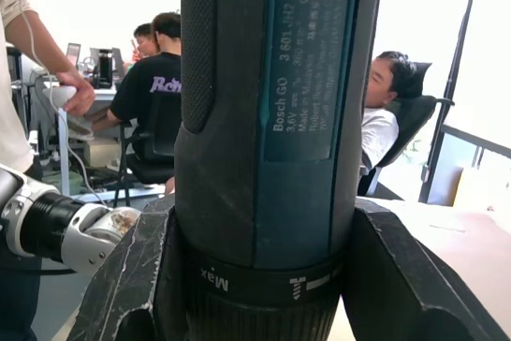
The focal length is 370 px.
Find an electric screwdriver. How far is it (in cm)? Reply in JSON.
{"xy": [280, 14], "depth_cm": 5.7}
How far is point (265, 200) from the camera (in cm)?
6.5
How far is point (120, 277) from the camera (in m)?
0.061
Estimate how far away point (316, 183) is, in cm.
6.5
